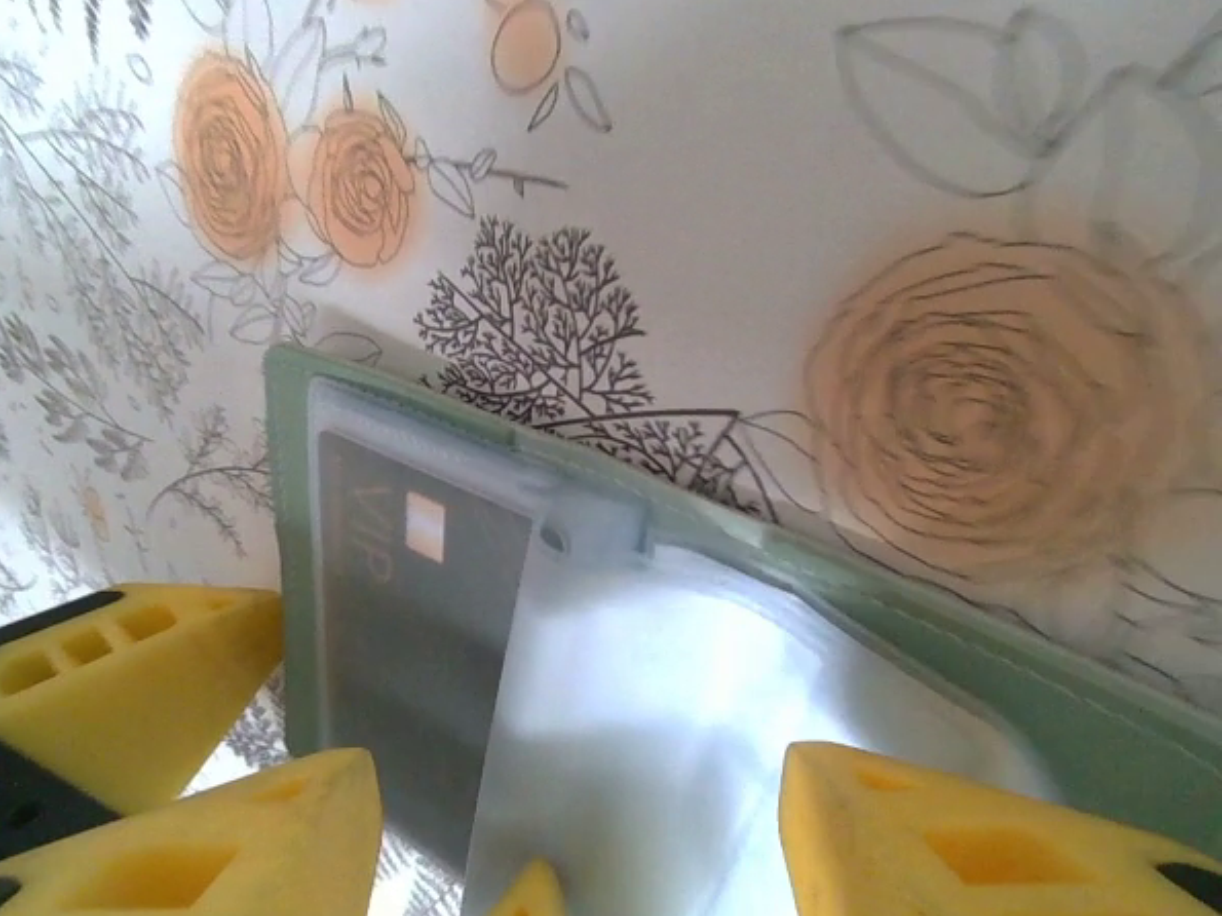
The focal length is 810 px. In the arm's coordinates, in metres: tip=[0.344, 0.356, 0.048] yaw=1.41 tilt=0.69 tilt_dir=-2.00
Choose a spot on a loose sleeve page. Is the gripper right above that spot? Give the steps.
Loose sleeve page: pixel (689, 744)
Going straight down, the gripper lands at: (699, 684)
Offset right in the picture ≈ -0.002 m
Offset up in the picture ≈ -0.011 m
Picture right, in the arm's axes = (cos(yaw), sin(yaw)) = (cos(1.41), sin(1.41)) = (0.160, 0.987)
Picture up, in the arm's axes = (-sin(yaw), cos(yaw)) = (-0.987, 0.160)
Move = offset right · picture right + offset up · picture up = -0.002 · (0.160, 0.987) + (-0.011) · (-0.987, 0.160) = (0.011, -0.004) m
New position = tip + move = (0.344, 0.356) + (0.011, -0.004) = (0.355, 0.352) m
Length of the move = √(0.011² + (-0.004)²) = 0.012 m
Lined up (within 0.02 m)? 0.012 < 0.02, so yes
